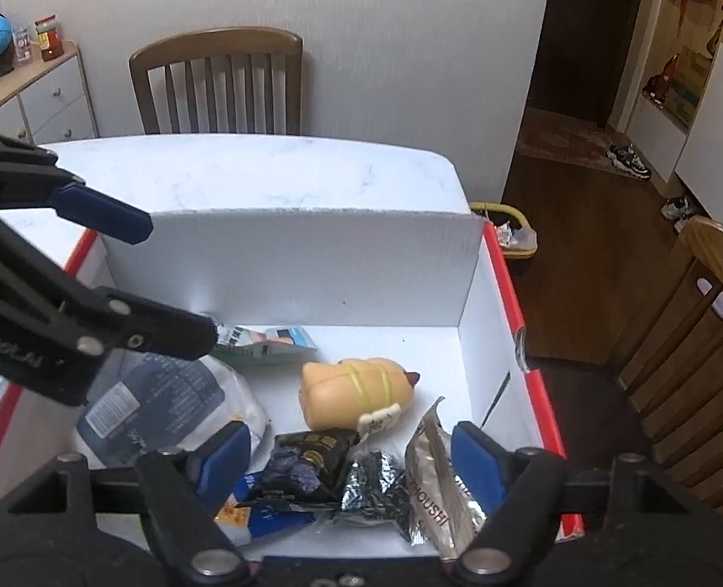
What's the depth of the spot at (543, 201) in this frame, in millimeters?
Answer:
1913
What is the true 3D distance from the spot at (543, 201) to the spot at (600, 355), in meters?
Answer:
0.853
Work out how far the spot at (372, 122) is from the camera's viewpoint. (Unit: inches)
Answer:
47.3
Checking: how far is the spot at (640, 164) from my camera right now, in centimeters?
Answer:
217.2
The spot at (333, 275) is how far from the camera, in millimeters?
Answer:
323
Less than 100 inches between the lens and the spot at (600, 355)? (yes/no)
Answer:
yes
